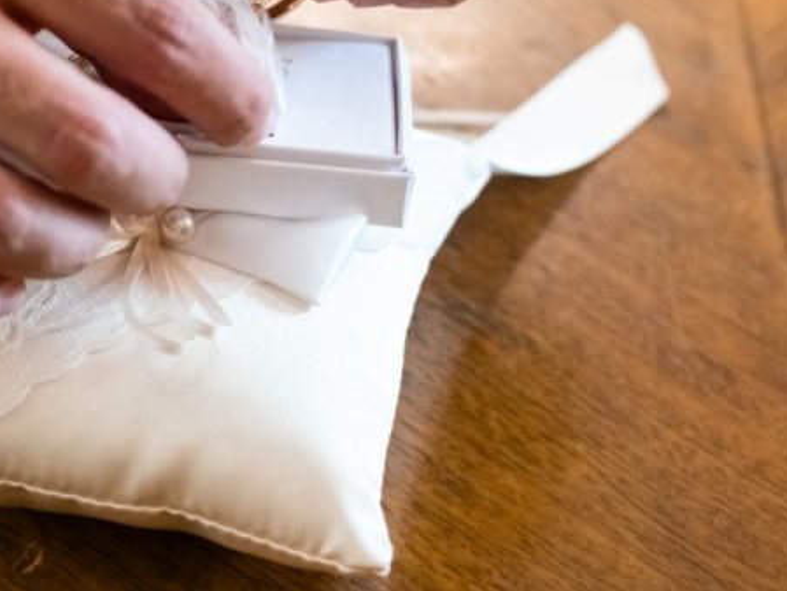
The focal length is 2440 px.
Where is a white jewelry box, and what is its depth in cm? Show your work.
Pixel: (318, 137)
Edges: (188, 207), (407, 76)
Apparent size = √((407 − 188)² + (207 − 76)²) = 255 px
Actual size ≈ 6.2 cm
Distance from the camera = focal length × actual size / apparent size = 2440 × 6.2 / 255 = 59.3 cm
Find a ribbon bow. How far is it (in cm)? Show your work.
Pixel: (163, 279)
Edges: (135, 216), (190, 339)
Apparent size = √((190 − 135)² + (339 − 216)²) = 135 px
Actual size ≈ 3.3 cm
Distance from the camera = focal length × actual size / apparent size = 2440 × 3.3 / 135 = 59.6 cm
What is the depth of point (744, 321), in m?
0.633
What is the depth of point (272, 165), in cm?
58.3
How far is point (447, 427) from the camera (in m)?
0.604
